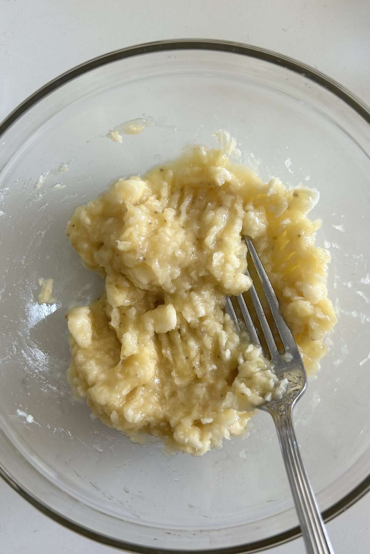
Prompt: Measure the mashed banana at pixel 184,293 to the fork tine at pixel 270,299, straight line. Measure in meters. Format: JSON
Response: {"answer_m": 0.038}

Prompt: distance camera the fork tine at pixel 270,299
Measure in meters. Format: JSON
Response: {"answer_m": 0.270}

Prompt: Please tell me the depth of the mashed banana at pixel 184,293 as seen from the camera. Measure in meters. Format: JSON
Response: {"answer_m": 0.270}

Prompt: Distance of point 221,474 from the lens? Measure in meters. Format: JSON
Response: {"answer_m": 0.280}

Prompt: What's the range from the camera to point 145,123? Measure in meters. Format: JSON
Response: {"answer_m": 0.295}

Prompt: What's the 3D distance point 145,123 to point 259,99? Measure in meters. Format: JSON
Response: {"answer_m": 0.056}

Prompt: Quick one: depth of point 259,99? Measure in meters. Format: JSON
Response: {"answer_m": 0.297}

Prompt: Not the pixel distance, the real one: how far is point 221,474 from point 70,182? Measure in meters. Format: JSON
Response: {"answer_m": 0.152}

